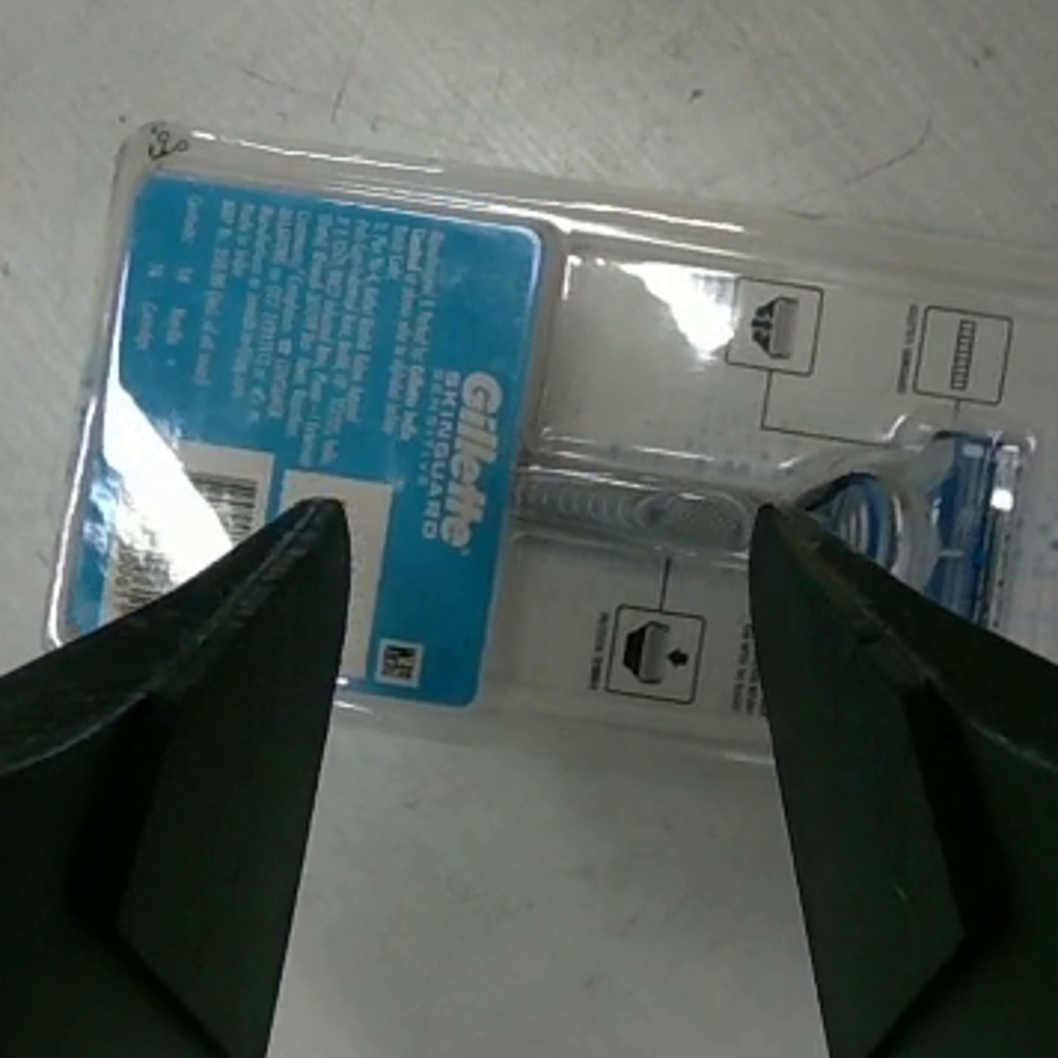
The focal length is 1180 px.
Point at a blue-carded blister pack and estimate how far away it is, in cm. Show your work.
Location: (551, 387)
Edge pixels: (574, 718), (653, 198)
Size in pixels = √((653 - 574)² + (718 - 198)²) = 526 px
Actual size ≈ 9.6 cm
Distance from the camera = focal length × actual size / size in pixels = 1180 × 9.6 / 526 = 21.5 cm
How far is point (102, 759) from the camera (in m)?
0.072
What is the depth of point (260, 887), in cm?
10.7
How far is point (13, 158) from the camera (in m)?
0.217
